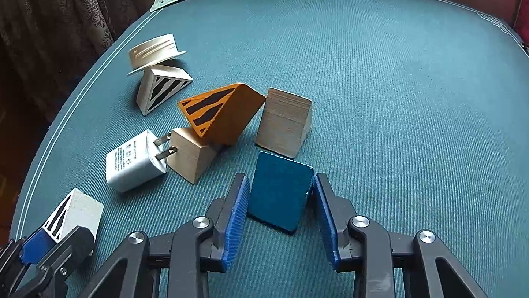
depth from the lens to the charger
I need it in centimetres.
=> 11.9 centimeters
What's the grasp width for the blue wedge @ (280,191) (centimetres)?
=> 3.1 centimeters
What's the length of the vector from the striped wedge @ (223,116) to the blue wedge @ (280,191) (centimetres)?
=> 5.3 centimeters
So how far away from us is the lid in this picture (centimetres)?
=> 17.2 centimeters
